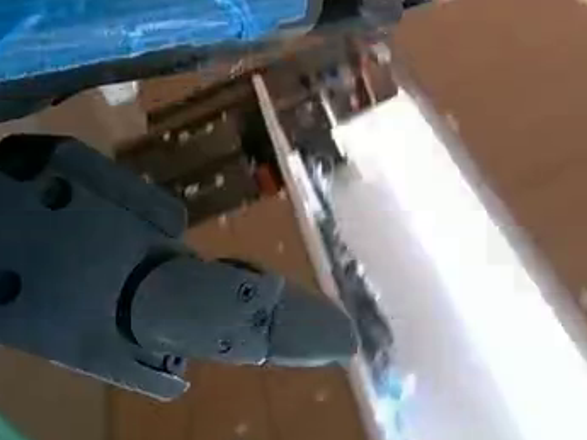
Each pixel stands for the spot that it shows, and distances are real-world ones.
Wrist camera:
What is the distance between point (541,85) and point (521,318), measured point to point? 1.05 metres
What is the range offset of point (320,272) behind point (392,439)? 0.46 metres
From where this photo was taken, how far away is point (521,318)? 2.41 metres
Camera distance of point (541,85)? 2.82 metres
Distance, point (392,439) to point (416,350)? 0.42 metres
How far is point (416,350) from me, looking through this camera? 2.47 metres
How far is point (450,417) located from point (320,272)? 0.70 metres
